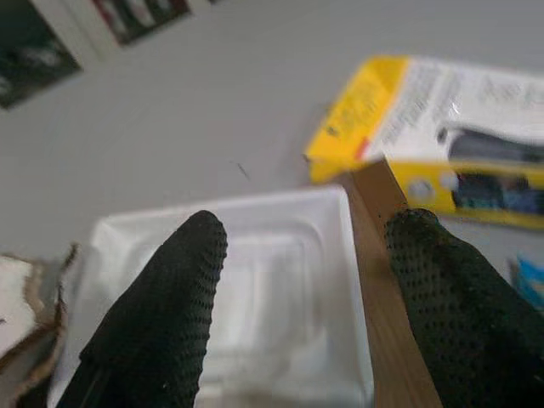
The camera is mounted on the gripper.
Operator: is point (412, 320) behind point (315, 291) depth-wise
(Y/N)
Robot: N.
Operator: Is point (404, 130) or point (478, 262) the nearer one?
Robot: Point (478, 262).
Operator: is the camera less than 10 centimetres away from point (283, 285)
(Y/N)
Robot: N.
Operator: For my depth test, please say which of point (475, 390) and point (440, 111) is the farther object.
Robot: Point (440, 111).
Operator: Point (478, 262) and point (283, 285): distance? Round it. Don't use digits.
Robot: Eleven centimetres.
